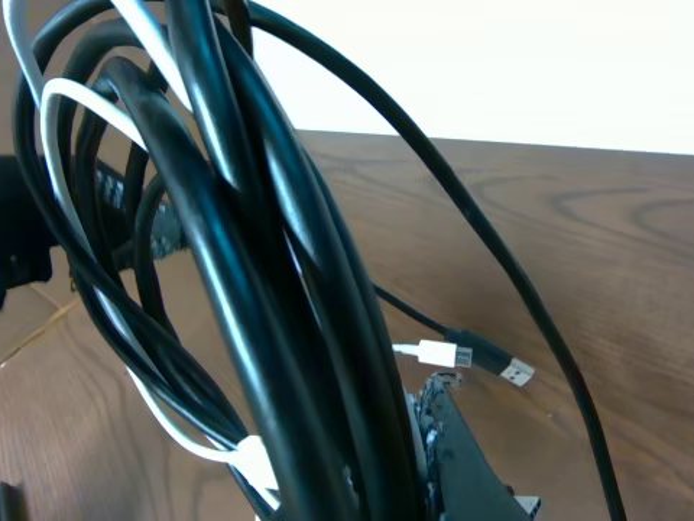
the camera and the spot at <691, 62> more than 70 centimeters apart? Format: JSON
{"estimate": false}
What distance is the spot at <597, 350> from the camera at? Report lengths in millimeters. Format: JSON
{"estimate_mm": 371}
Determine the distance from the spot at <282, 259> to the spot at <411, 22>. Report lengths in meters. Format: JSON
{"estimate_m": 0.662}
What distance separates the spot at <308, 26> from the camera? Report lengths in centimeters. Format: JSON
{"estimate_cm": 80.1}
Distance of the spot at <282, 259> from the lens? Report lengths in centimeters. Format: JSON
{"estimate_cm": 6.2}
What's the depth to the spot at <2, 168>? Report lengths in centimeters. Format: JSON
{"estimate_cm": 22.0}
